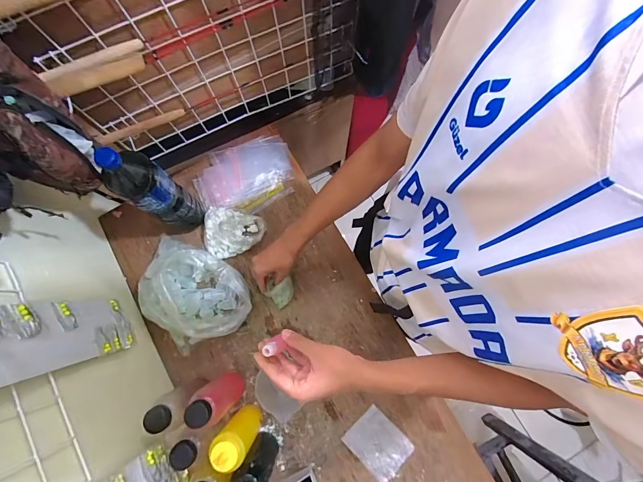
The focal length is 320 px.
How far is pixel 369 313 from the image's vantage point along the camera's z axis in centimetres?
72.7

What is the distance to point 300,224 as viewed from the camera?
591mm

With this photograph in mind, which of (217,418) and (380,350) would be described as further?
(380,350)

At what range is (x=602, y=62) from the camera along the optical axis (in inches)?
7.08

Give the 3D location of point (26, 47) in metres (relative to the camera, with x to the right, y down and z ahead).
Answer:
(-0.434, -0.285, 0.469)

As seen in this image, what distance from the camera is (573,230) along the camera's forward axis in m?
0.21

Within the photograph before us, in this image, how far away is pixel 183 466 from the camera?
1.647 feet

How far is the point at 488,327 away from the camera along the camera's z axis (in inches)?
12.75

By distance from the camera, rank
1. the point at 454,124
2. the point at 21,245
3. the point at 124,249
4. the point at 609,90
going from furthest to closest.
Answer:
the point at 124,249, the point at 21,245, the point at 454,124, the point at 609,90

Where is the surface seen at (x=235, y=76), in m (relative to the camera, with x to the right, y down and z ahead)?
(-0.190, -0.363, 0.704)

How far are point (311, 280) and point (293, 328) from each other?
0.380 feet

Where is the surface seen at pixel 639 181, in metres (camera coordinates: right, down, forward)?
(0.172, -0.032, 0.172)

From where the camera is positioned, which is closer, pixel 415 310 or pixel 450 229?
pixel 450 229

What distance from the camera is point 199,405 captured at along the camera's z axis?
1.717 ft

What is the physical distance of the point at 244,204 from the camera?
0.78 m

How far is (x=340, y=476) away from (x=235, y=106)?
2.847 feet

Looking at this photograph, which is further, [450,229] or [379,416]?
[379,416]

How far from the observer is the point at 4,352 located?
0.37 metres

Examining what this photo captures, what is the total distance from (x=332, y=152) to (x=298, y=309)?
74.4 cm

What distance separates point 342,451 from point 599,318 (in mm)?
624

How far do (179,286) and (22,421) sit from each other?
1.213 ft

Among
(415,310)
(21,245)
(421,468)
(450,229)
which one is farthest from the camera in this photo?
(421,468)

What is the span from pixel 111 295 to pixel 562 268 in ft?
2.40
